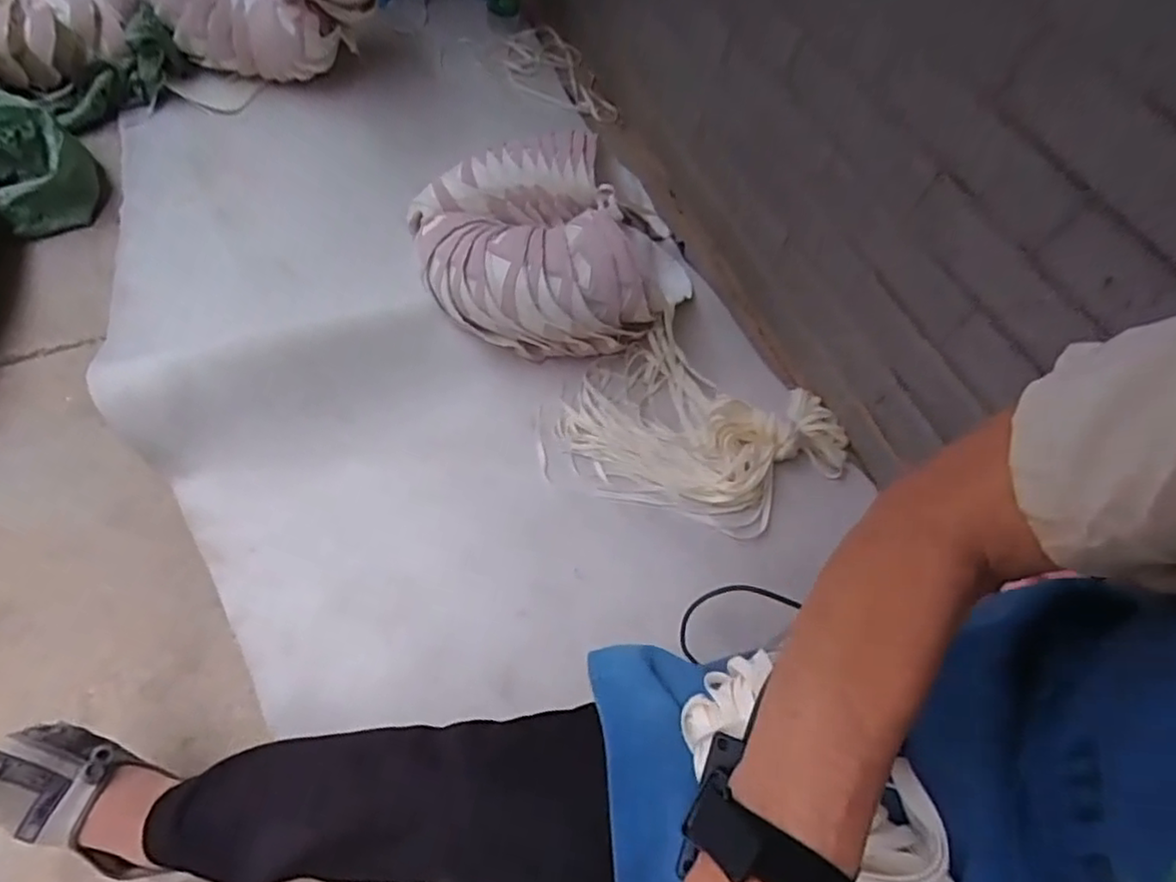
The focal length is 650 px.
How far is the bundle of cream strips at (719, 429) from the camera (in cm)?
83.8
